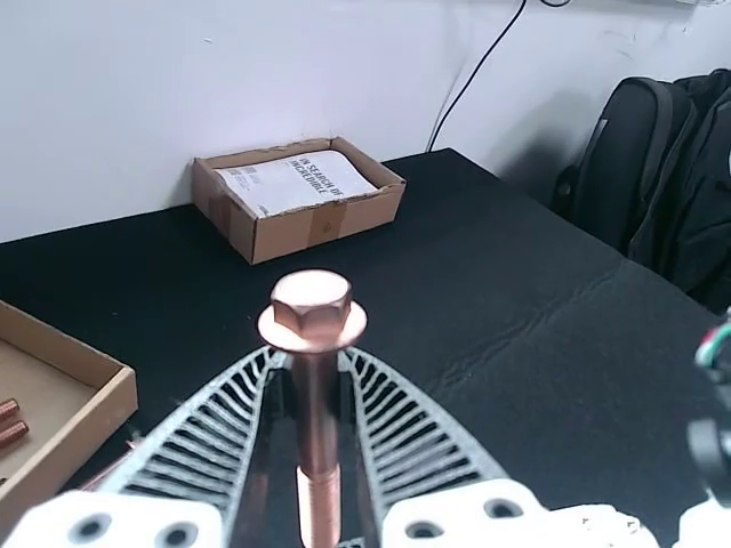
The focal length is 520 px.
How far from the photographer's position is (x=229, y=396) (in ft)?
0.347

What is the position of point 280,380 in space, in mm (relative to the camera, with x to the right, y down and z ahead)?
(-17, 26, 117)

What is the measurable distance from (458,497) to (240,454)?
3.8 centimetres

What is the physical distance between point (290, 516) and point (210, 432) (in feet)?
0.768

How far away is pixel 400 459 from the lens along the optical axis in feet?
0.291

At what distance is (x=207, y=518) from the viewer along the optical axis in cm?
7.2

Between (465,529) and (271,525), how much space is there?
257 mm

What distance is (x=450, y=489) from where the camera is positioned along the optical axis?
81 millimetres

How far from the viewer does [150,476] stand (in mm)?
87

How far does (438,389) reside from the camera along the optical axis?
1.364 feet

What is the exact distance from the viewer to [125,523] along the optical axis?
0.071 metres

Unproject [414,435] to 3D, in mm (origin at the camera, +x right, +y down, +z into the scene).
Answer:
(11, 31, 93)

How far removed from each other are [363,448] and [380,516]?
0.015 m

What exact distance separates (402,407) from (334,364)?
21 mm

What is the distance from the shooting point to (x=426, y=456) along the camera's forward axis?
0.089 metres

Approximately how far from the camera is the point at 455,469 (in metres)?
0.085

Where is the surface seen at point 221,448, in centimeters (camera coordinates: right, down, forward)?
(-2.4, 3.2, 9.2)
